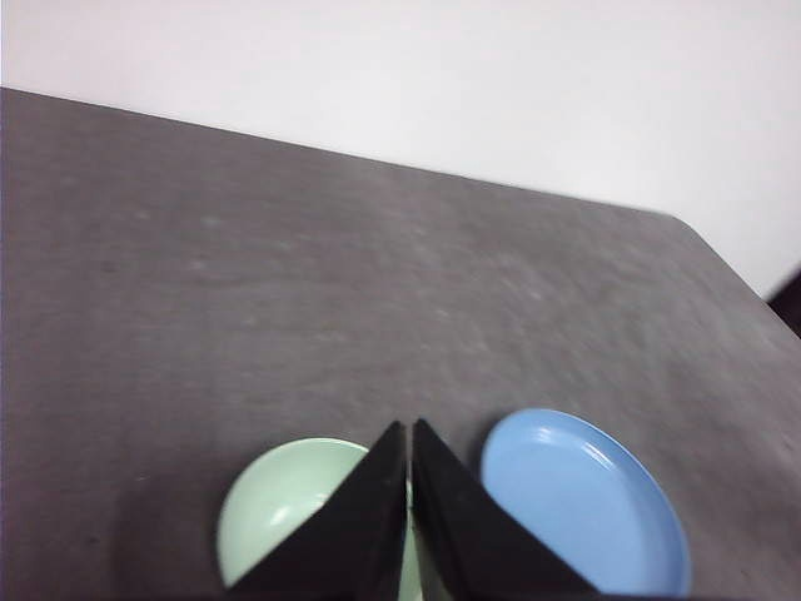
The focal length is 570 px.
Estimate the distance from the fingertips to the green bowl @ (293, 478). No need to be exact.
Approximately 299 mm.
